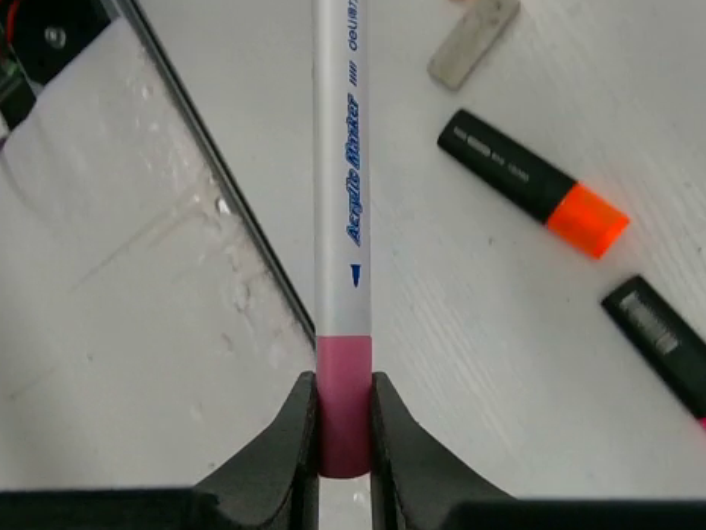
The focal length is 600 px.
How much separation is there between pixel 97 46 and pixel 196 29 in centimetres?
7.1

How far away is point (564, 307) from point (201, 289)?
21.6 cm

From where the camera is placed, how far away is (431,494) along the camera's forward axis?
0.239 ft

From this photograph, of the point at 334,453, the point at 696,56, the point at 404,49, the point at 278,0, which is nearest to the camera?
the point at 334,453

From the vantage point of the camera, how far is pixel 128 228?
1.290 ft

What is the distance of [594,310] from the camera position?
12.13 inches

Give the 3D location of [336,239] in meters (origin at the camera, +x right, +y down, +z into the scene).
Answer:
(-0.004, -0.005, 0.129)

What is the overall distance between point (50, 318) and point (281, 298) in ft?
0.591

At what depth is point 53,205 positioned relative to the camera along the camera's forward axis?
0.413 metres

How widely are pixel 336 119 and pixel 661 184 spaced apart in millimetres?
229

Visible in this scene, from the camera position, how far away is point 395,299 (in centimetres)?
34.2

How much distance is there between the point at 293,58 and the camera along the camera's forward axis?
358 mm

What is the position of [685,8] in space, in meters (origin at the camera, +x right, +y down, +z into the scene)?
(0.162, -0.125, 0.293)

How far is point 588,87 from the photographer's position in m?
0.307

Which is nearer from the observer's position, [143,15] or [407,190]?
[407,190]

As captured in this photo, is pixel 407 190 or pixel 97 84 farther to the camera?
pixel 97 84

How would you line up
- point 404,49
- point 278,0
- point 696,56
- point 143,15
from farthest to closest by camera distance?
point 143,15, point 278,0, point 404,49, point 696,56

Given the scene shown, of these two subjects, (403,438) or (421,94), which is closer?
(403,438)

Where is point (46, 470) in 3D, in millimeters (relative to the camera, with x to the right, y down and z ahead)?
(-223, 149, 423)

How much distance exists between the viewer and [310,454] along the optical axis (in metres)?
0.089

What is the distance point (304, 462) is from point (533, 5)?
11.73 inches

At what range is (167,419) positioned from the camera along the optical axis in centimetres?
38.7

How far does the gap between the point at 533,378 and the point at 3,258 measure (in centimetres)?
37.4
